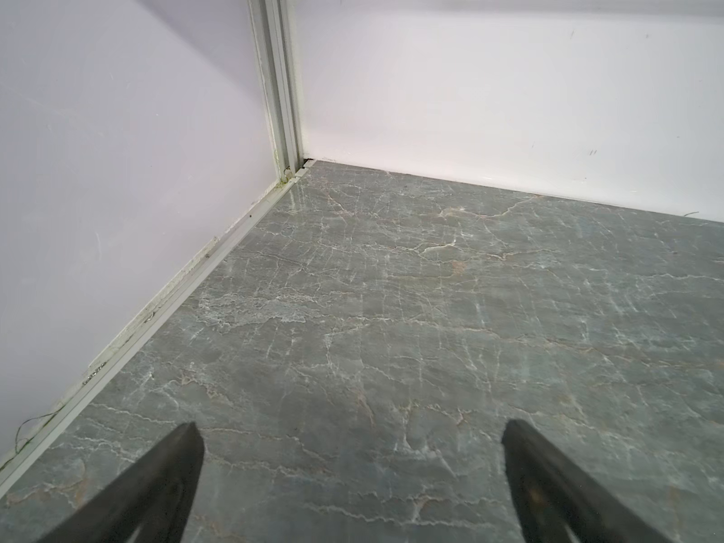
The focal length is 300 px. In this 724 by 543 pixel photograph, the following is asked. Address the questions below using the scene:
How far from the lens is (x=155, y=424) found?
0.193 m

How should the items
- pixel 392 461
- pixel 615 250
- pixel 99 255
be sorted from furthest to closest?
1. pixel 615 250
2. pixel 99 255
3. pixel 392 461

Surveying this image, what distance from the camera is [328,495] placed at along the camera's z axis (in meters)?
0.170

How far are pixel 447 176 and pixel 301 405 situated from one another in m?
0.344

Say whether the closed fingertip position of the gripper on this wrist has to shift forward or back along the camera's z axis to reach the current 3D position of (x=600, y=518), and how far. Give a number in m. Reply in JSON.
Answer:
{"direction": "back", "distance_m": 0.035}

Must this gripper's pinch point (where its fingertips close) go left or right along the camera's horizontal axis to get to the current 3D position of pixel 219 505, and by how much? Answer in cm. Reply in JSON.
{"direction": "left", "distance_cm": 7.3}

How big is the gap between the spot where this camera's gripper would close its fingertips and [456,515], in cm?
11.5

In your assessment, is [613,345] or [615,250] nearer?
[613,345]

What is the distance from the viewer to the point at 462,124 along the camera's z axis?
1.275 feet

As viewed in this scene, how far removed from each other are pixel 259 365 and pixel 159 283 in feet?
0.546

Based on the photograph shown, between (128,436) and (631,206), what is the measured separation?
543mm

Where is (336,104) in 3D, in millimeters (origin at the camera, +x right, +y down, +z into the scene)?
(-36, -216, 418)

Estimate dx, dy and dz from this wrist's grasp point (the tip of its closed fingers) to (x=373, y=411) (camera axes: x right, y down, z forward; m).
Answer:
(0.013, 0.036, 0.108)

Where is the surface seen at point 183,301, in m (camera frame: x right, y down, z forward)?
(-0.163, 0.025, 0.267)

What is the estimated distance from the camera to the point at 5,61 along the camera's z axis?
17.4 centimetres

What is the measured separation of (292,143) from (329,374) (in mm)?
359

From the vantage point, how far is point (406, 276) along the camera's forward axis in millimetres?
290

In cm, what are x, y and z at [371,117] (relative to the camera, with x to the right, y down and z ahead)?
(1.2, -19.6, 41.5)

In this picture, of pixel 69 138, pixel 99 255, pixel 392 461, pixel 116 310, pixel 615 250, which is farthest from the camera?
pixel 615 250

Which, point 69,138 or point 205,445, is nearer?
point 205,445

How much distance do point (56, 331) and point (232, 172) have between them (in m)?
0.233

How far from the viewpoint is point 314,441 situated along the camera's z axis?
189 millimetres

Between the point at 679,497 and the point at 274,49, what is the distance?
51.9 cm

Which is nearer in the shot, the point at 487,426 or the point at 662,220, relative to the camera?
the point at 487,426

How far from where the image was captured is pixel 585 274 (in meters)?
0.294

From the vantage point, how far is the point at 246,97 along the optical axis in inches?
14.70

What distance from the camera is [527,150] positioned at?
386 mm
